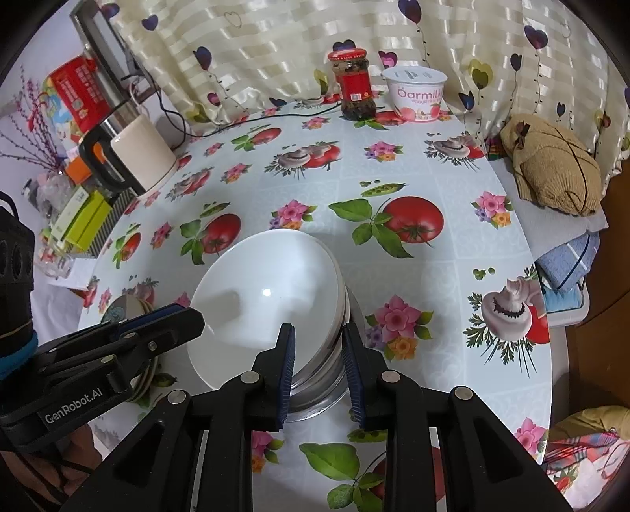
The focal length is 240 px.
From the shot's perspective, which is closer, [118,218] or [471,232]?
[471,232]

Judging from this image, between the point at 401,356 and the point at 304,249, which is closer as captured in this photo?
the point at 304,249

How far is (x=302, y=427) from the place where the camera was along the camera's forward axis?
16.9cm

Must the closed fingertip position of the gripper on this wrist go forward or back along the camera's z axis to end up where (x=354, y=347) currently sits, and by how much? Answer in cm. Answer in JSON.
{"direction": "back", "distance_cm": 3.0}

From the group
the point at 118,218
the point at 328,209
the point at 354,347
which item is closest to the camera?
the point at 354,347

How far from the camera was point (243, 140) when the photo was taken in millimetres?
451

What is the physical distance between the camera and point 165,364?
231mm

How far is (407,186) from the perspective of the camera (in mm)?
266

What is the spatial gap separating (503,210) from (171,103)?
704mm

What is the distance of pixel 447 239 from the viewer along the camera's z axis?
0.218 metres

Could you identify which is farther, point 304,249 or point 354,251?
point 354,251

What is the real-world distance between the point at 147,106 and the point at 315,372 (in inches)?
31.72

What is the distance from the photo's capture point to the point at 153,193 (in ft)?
1.508

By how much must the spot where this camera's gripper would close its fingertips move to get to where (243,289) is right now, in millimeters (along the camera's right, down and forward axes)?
(-54, -20, 46)

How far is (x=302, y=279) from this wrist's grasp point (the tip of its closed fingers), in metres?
0.046

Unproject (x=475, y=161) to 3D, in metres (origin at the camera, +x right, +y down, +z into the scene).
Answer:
(0.223, -0.147, 0.257)

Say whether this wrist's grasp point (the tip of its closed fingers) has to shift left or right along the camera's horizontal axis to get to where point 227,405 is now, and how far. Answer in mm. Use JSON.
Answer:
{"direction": "left", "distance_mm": 28}

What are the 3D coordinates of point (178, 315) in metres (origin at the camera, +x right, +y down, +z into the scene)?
(-0.078, 0.027, 0.122)

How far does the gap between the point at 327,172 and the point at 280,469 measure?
34.6 cm

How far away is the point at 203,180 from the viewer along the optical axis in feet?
1.328

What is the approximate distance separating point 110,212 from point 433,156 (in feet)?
2.347

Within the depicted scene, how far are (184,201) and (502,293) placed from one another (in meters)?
0.488

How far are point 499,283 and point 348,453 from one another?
7.90 inches

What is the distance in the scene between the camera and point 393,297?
0.674ft

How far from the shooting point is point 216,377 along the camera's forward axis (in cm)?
13.3

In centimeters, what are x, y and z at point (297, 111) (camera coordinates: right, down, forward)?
(-3.7, -35.1, 46.2)

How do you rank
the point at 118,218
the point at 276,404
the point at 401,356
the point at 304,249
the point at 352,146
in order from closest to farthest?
1. the point at 276,404
2. the point at 304,249
3. the point at 401,356
4. the point at 352,146
5. the point at 118,218
